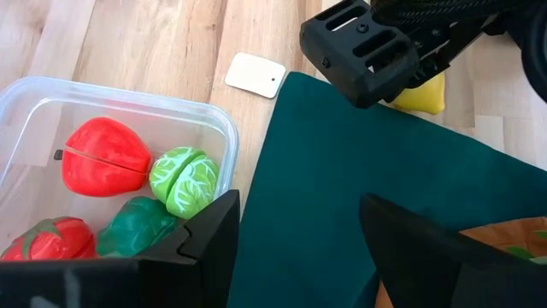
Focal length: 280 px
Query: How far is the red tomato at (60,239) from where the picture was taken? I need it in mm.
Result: 186 millimeters
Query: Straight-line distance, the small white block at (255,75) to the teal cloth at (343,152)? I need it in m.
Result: 0.106 meters
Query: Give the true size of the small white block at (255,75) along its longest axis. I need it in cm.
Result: 5.0 centimeters
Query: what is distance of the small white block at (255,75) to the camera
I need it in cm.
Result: 25.7 centimeters
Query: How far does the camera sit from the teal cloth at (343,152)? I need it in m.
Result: 0.232 meters
